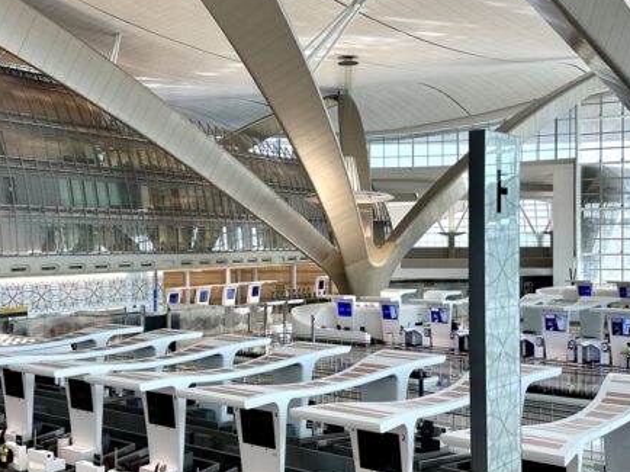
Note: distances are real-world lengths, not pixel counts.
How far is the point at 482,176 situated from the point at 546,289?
120ft

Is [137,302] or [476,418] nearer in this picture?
[476,418]

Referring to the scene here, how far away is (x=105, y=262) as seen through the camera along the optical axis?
39.7 meters

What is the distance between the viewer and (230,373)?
16.7 meters

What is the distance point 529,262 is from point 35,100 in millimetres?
38716

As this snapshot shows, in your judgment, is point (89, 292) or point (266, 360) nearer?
point (266, 360)

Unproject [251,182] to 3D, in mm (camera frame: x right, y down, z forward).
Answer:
(-2588, -2179, 33746)

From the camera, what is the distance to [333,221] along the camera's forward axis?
120 ft

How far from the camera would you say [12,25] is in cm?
2618

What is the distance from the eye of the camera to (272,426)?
14.0 metres

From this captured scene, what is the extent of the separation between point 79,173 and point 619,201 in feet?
107

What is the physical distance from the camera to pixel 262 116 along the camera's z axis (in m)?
56.8

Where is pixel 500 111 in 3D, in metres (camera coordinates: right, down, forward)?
(12.56, -8.48, 57.41)

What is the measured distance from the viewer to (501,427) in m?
7.90

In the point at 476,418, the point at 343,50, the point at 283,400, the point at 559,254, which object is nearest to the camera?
the point at 476,418

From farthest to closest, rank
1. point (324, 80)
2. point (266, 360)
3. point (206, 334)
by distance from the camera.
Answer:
point (324, 80), point (206, 334), point (266, 360)

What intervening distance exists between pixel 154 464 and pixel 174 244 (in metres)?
28.8

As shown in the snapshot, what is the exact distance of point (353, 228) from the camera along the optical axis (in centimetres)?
3692

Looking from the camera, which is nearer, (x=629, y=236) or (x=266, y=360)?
(x=266, y=360)

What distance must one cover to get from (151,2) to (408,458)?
2177cm

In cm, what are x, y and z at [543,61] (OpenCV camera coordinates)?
(1120, -855, 4157)

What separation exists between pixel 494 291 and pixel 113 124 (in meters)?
37.8

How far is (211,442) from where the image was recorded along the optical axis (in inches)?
688
